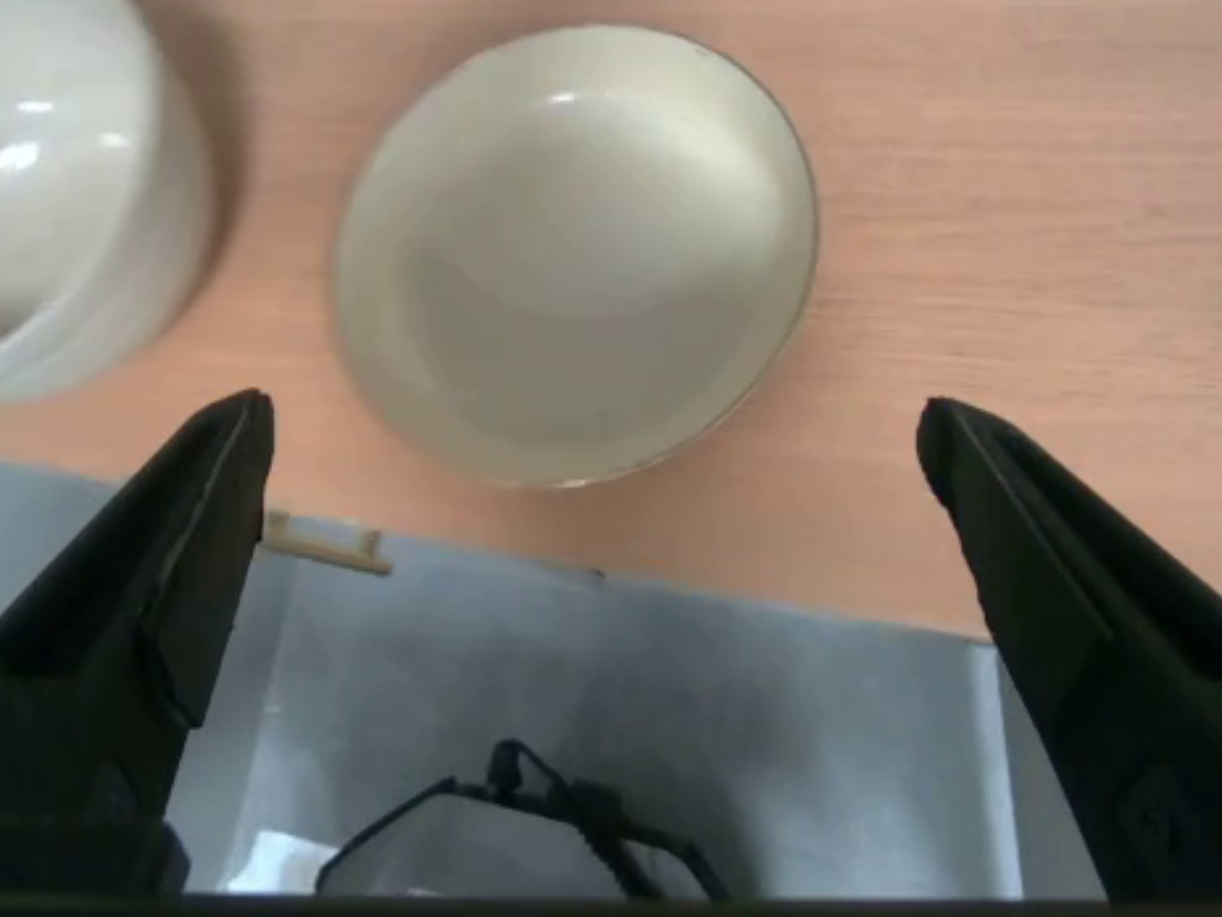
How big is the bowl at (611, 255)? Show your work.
Actual size ≈ 16.2 cm
Edge pixels: (338, 255), (815, 255)
Size in the image = 815 - 338 = 477 px
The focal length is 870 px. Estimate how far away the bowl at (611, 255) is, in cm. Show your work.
Distance from the camera = focal length · actual size / size in the image = 870 · 16.2 / 477 = 29.5 cm
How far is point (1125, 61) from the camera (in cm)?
27.3
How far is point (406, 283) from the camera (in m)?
0.31
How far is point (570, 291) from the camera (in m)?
0.29
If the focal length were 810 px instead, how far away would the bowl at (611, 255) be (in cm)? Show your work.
Distance from the camera = focal length · actual size / size in the image = 810 · 16.2 / 477 = 27.5 cm
